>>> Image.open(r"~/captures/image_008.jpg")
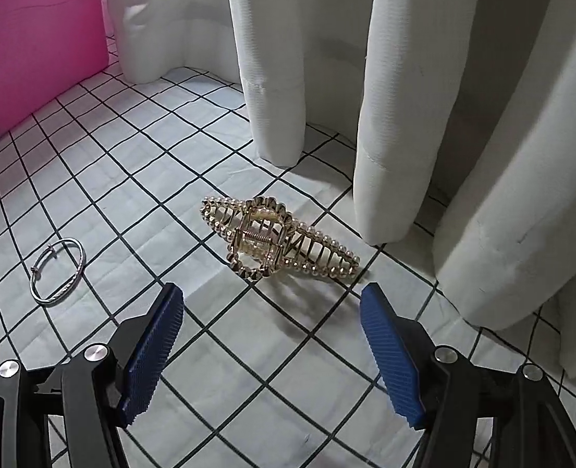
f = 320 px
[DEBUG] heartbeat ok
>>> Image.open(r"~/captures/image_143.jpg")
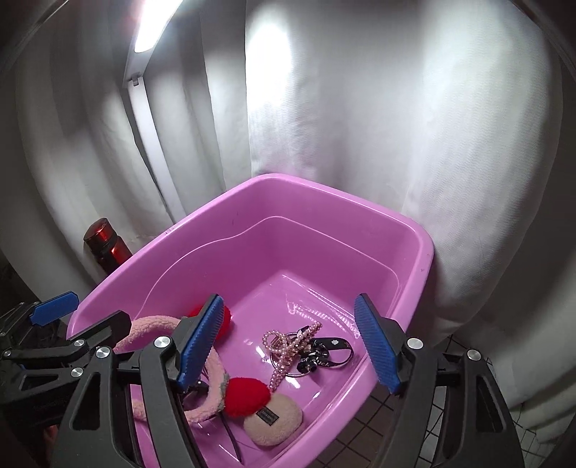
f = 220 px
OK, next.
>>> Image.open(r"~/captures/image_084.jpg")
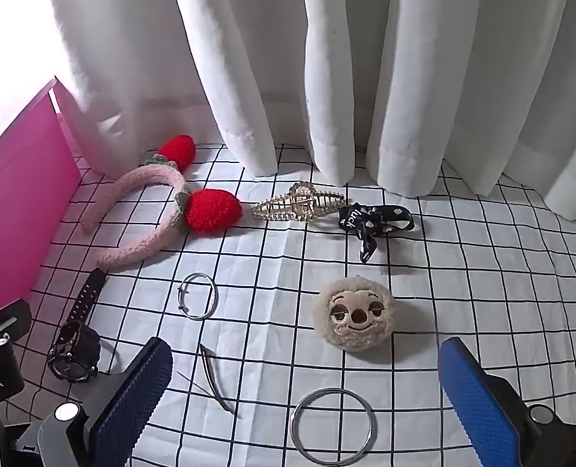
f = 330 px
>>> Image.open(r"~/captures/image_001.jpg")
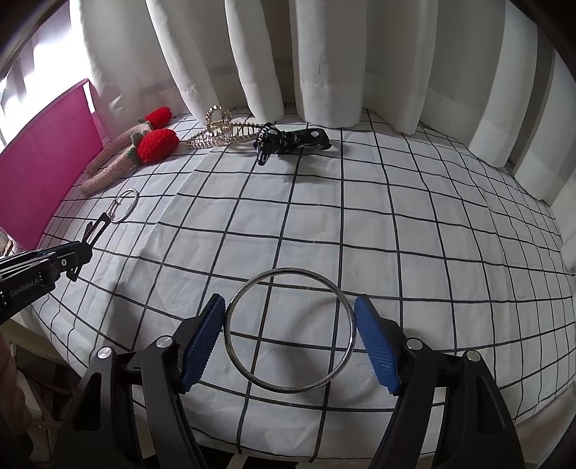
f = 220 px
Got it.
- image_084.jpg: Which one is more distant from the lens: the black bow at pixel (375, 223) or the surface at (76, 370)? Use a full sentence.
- Depth comparison of the black bow at pixel (375, 223) and the surface at (76, 370): the farther is the black bow at pixel (375, 223).
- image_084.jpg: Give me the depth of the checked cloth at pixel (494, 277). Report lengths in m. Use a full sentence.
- The distance between the camera and the checked cloth at pixel (494, 277) comes out to 0.333 m.
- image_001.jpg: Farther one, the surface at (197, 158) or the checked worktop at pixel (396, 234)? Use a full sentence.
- Between the surface at (197, 158) and the checked worktop at pixel (396, 234), the object deeper in the scene is the surface at (197, 158).
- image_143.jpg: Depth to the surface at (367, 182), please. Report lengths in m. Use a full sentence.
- Measured from the camera, the surface at (367, 182) is 0.288 m away.
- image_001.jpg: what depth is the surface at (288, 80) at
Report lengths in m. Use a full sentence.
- From the look of it, the surface at (288, 80) is 0.295 m from the camera.
